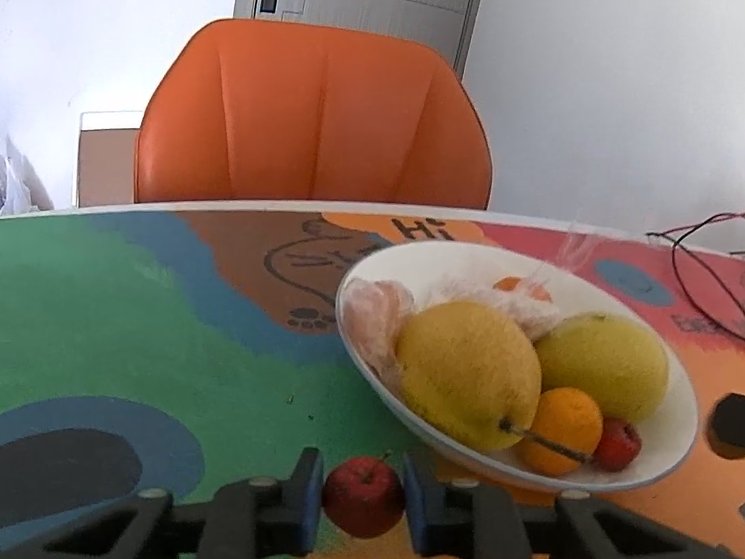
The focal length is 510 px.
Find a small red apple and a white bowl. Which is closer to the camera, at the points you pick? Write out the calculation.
Small red apple: at (362, 493), depth: about 12.3 cm
White bowl: at (418, 265), depth: about 30.7 cm
Depths: 12.3 < 30.7
Answer: small red apple
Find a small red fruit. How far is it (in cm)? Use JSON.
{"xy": [619, 446], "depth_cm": 20.7}
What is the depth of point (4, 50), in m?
1.179
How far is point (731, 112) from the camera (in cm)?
76.6
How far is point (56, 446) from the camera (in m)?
0.187
